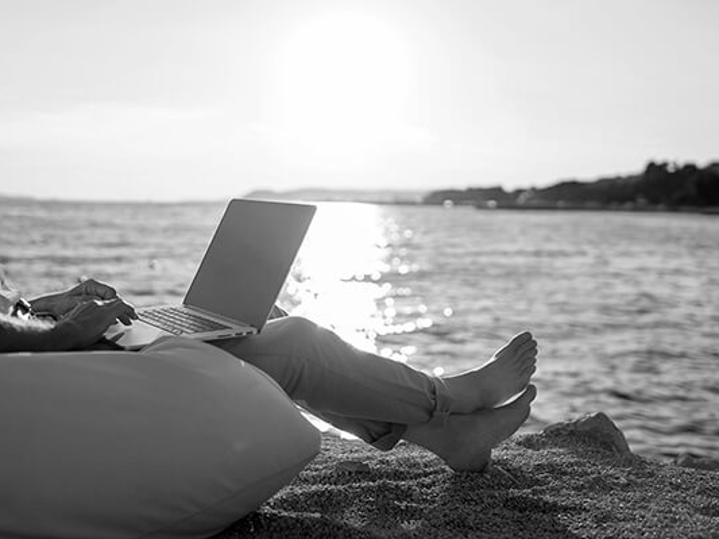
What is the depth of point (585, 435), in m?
3.916
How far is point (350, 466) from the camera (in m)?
3.324
